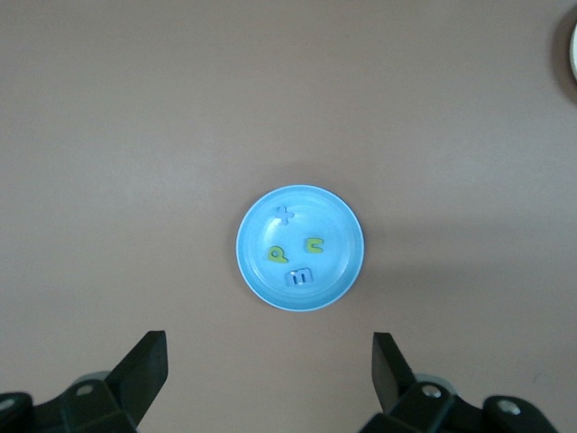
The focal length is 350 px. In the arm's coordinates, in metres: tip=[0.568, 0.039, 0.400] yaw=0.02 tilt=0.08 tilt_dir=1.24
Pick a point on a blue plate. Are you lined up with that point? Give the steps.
Blue plate: at (340, 263)
Where the gripper would land: (279, 255)
Gap right in the picture ≈ 0.099 m
Gap up in the picture ≈ -0.017 m
Picture right, in the arm's axes = (cos(yaw), sin(yaw)) = (cos(0.02), sin(0.02)) = (1.000, 0.020)
Picture up, in the arm's axes = (-sin(yaw), cos(yaw)) = (-0.020, 1.000)
Move = gap right · picture right + gap up · picture up = 0.099 · (1.000, 0.020) + (-0.017) · (-0.020, 1.000) = (0.099, -0.015) m
Target = tip + move = (0.568, 0.039) + (0.099, -0.015) = (0.667, 0.024) m
Length of the move = √(0.099² + (-0.015)²) = 0.100 m
Lined up (within 0.02 m)? 0.100 ≥ 0.02, so no
